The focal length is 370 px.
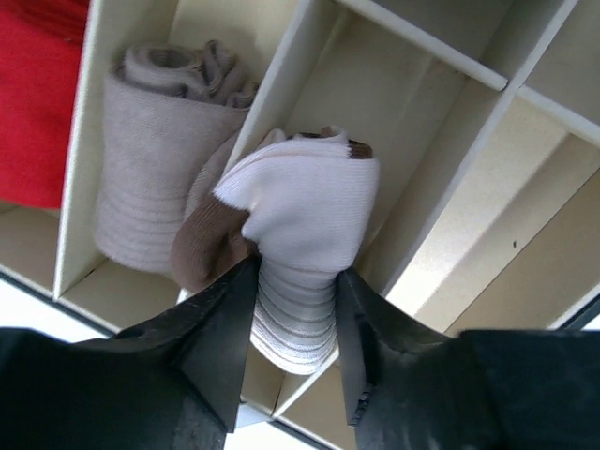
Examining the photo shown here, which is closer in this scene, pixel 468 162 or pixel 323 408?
pixel 468 162

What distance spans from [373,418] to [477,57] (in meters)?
0.126

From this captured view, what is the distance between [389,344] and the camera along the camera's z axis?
6.7 cm

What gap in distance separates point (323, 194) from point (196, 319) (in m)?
0.053

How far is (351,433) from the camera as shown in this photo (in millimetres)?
89

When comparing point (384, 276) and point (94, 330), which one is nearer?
point (384, 276)

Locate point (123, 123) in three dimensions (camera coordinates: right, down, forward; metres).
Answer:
(-0.062, -0.033, 0.122)

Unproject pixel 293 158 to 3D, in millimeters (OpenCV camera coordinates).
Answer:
(-4, -20, 113)

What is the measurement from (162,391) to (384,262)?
3.64 inches

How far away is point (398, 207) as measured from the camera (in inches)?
5.92

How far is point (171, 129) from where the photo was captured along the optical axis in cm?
12.4

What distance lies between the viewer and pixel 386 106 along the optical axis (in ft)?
0.477

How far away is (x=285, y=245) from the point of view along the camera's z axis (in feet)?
0.409

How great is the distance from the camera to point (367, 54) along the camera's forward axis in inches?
5.48

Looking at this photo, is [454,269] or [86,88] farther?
[454,269]

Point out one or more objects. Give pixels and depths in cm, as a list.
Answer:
- beige roll [155,169]: 13.2 cm
- cream sock [300,216]: 12.0 cm

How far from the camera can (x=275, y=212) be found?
120 millimetres

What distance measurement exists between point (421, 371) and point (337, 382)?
17.2cm
